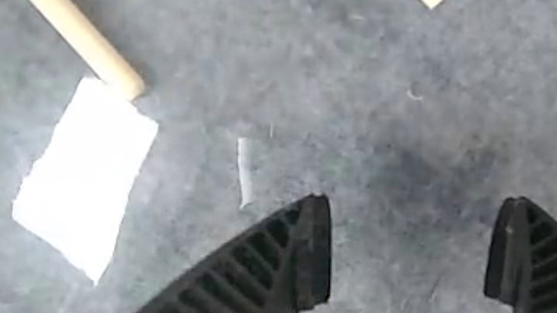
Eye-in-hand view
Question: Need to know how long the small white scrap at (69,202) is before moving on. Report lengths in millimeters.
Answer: 35mm

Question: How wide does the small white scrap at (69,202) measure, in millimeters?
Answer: 19mm

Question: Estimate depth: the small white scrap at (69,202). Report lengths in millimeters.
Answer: 150mm

